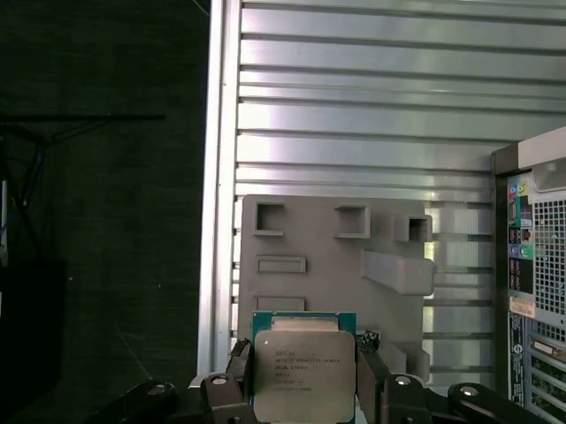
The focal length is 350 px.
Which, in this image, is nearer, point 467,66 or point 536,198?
point 536,198

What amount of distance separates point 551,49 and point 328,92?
289 mm

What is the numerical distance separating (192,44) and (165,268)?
0.822 meters

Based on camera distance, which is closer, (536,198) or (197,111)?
(536,198)

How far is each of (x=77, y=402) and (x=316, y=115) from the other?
4.359ft

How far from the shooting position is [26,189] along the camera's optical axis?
1143 millimetres

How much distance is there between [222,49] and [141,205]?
0.937m

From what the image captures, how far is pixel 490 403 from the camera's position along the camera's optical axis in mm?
102

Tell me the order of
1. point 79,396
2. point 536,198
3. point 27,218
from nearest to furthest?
point 536,198 < point 27,218 < point 79,396

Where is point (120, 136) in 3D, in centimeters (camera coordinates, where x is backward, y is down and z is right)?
(-125.6, -29.0, -58.1)

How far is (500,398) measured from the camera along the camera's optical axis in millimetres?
103

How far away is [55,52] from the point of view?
126.9 centimetres

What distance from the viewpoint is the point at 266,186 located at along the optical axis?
0.421m

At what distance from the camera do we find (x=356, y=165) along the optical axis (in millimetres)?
426

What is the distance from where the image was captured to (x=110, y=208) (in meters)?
1.241

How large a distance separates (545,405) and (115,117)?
50.97 inches

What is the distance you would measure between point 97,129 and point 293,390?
4.437 feet

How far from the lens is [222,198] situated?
419mm

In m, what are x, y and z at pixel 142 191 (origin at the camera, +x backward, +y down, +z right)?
(-1.248, -0.091, -0.496)

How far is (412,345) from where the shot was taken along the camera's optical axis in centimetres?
41.2

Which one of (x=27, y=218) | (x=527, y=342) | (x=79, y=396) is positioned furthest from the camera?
(x=79, y=396)

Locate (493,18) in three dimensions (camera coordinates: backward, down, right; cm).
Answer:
(-43.9, -25.2, 26.8)

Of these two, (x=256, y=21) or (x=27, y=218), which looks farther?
(x=27, y=218)
